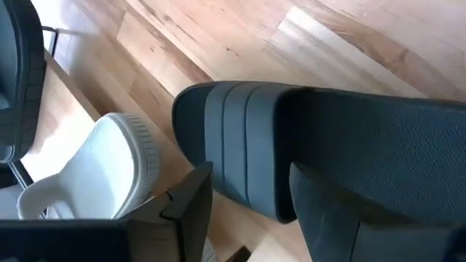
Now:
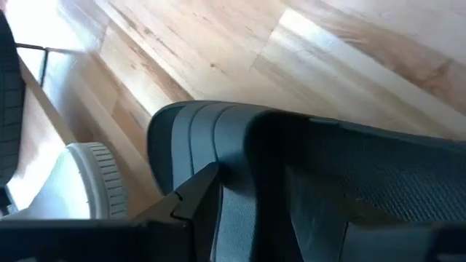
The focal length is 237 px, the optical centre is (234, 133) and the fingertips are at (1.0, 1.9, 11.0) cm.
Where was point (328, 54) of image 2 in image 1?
[323, 42]
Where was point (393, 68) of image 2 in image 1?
[369, 54]
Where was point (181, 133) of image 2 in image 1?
[215, 110]
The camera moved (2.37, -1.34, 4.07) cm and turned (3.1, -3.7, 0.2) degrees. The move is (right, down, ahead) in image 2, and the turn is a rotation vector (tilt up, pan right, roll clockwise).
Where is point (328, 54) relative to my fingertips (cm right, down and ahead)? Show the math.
Same point in image 1: (323, 42)
Lens distortion: small
Corrected for the turn = (323, 42) rotated by (-3.1, 3.7, -0.2) degrees = (339, 54)
Disparity in x = 339 - 328 = 11 px
Pixels from centre = 339 - 234 = 105 px
Depth = (focal length * move right - pixels from centre * move ahead) / disparity = (237 * 2.37 - 105 * 4.07) / 11 = (561.69 - 427.35) / 11 = 134.34 / 11 = 12.2 cm
Right of the camera = (x - centre x) * depth / focal length = (328 - 234) * 12.2 / 237 = 4.8 cm
Down from the camera = (y - centre y) * depth / focal length = (54 - 133) * 12.2 / 237 = -4.1 cm
From the fingertips = (right, down, depth) - fingertips = (4.8, -4.1, 12.2) - (1.0, 1.9, 11.0) = (3.8, -6.0, 1.2) cm
Would the fingertips close on that exact spot? no
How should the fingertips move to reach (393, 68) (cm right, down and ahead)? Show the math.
Same point in image 1: (369, 54)
Lens distortion: small
Corrected for the turn = (369, 54) rotated by (-3.1, 3.7, -0.2) degrees = (387, 65)
Disparity in x = 387 - 393 = -6 px, too small to triangulate
Depth ≈ 11.4 cm
Right of the camera ≈ 7.8 cm
Down from the camera ≈ -3.2 cm
From the fingertips = (right, down, depth) - fingertips = (7.8, -3.2, 11.4) - (1.0, 1.9, 11.0) = (6.8, -5.1, 0.4) cm
Would the fingertips close on that exact spot? no
